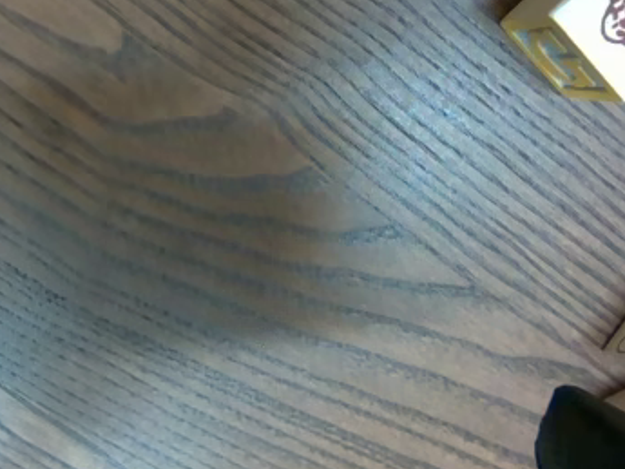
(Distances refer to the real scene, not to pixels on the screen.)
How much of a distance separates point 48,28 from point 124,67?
0.082ft

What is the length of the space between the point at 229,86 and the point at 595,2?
95 mm

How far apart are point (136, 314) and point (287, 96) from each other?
84mm

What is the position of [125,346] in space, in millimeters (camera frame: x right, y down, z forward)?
(-62, 37, 189)

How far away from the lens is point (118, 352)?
18.9 cm

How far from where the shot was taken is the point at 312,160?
18.1cm

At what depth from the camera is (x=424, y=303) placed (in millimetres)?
198

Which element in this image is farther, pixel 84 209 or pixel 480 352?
pixel 480 352

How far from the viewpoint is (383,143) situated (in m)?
0.182

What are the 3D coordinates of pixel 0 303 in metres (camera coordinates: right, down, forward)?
(-0.101, 0.023, 0.180)

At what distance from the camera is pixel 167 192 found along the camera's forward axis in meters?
0.178

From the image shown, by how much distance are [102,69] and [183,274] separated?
0.068 metres

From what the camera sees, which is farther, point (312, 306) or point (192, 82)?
point (312, 306)

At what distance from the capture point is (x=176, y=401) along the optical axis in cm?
19.7

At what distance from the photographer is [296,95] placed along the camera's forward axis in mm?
175

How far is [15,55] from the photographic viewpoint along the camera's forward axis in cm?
16.1
